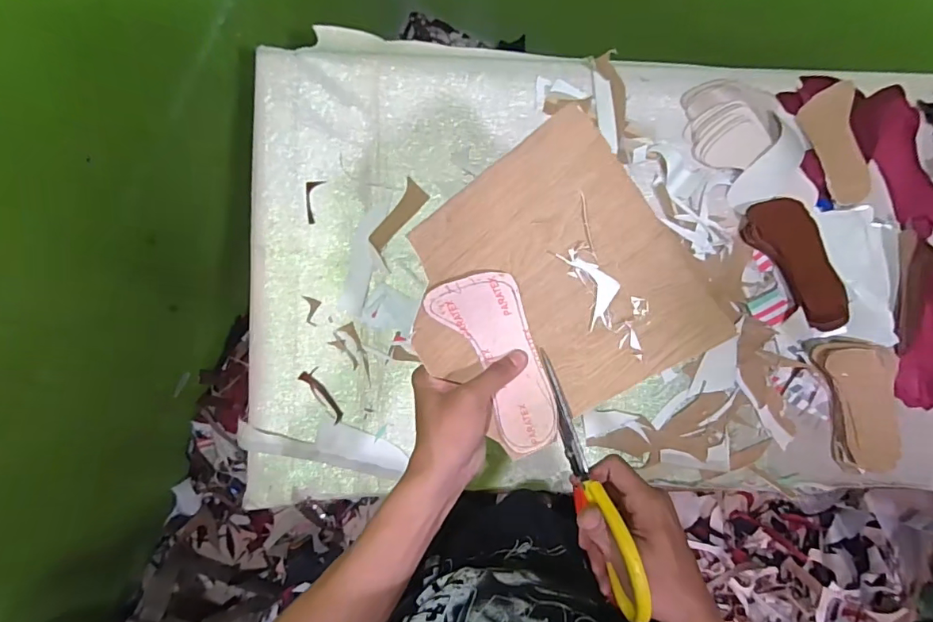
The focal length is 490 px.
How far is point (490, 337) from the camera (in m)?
0.386
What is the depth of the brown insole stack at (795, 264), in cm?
69.1
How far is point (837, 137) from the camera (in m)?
0.702
